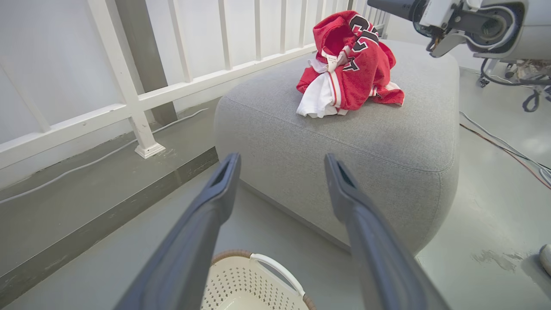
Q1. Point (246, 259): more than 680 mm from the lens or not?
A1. no

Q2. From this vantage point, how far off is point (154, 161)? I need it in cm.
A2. about 66.0 cm

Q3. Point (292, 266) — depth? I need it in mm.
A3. about 502 mm

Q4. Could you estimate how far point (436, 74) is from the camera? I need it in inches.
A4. about 23.9 in

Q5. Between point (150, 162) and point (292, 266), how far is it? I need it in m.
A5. about 0.519 m

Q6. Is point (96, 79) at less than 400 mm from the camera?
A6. no

